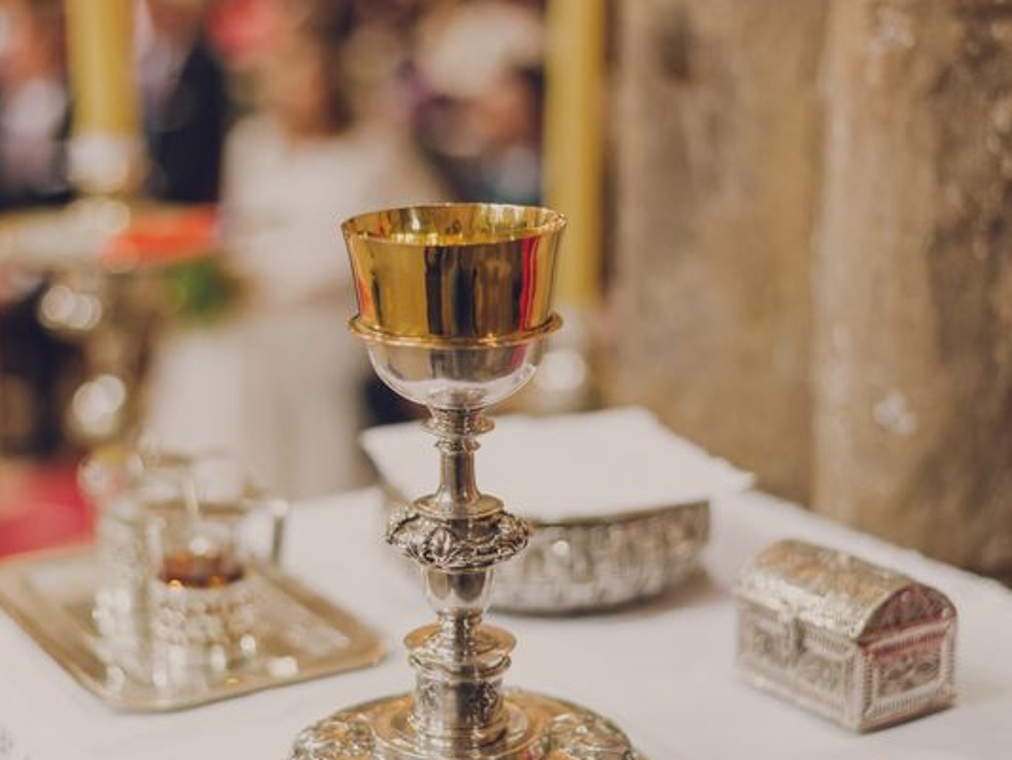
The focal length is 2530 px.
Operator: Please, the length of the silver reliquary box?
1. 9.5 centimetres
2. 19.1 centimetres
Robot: 1.
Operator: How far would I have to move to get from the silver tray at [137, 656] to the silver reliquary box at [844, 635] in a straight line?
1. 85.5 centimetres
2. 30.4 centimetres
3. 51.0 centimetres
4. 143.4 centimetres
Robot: 2.
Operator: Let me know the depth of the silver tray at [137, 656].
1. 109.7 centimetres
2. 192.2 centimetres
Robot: 1.
